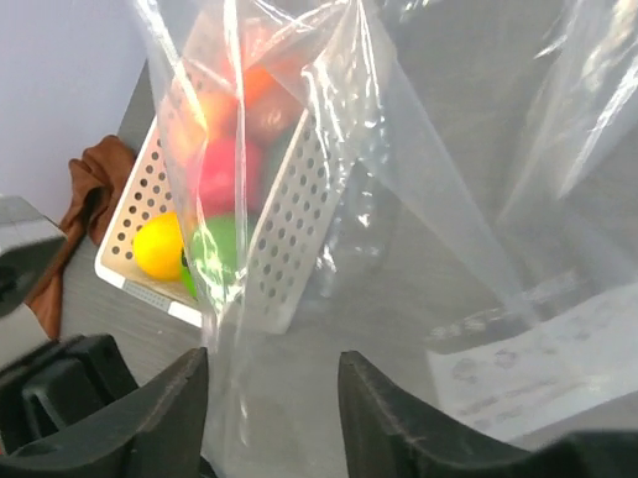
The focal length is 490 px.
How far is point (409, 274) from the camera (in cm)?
35.6
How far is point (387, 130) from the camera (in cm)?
40.1
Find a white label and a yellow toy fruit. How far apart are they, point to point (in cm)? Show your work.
White label: at (613, 346), depth ~ 26.5 cm
Yellow toy fruit: at (157, 243), depth ~ 45.1 cm
Offset in the image plane ~ 30.8 cm
Depth offset = 45.1 - 26.5 = 18.6 cm
Distance = sqrt(offset in the image plane**2 + depth offset**2) = sqrt(30.8**2 + 18.6**2) = 36.0 cm
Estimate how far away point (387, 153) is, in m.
0.395
